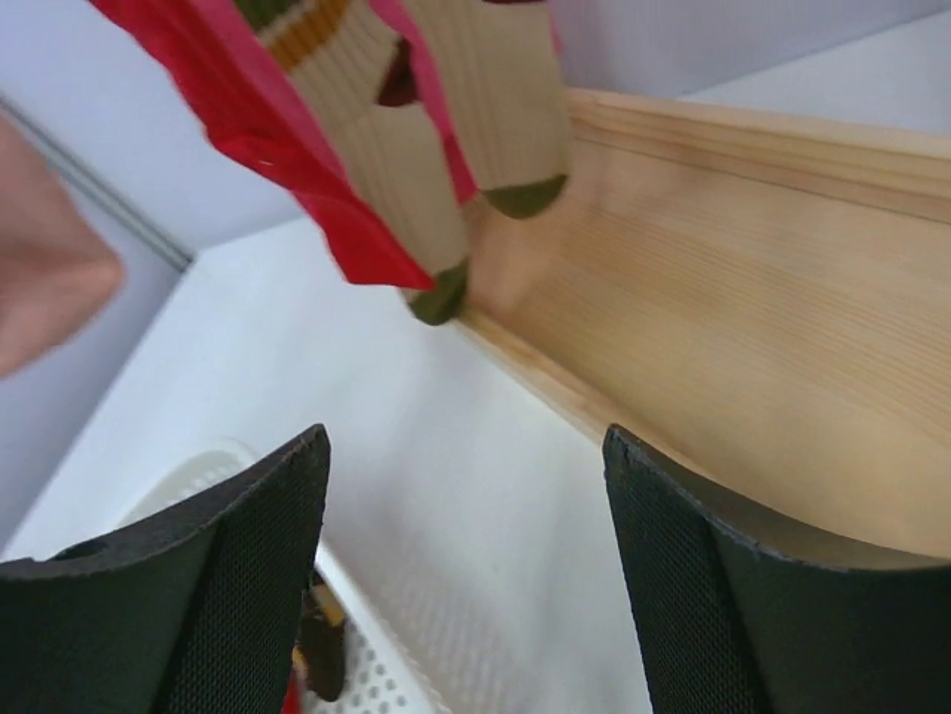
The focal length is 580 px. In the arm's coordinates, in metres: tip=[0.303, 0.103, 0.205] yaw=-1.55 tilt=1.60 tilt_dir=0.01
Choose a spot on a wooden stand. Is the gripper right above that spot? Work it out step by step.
Wooden stand: at (731, 286)
Going straight down, the gripper lands at: (664, 639)
Gap right in the picture ≈ 0.090 m
Gap up in the picture ≈ 0.197 m
Picture right, in the arm's axes = (cos(yaw), sin(yaw)) = (cos(-1.55), sin(-1.55)) = (0.021, -1.000)
Picture up, in the arm's axes = (-sin(yaw), cos(yaw)) = (1.000, 0.021)
Move = gap right × picture right + gap up × picture up = 0.090 × (0.021, -1.000) + 0.197 × (1.000, 0.021) = (0.199, -0.086) m
Goal = tip + move = (0.303, 0.103) + (0.199, -0.086) = (0.502, 0.017) m
Length of the move = √(0.199² + (-0.086)²) = 0.217 m
Lined up (within 0.02 m)? 0.217 ≥ 0.02, so no
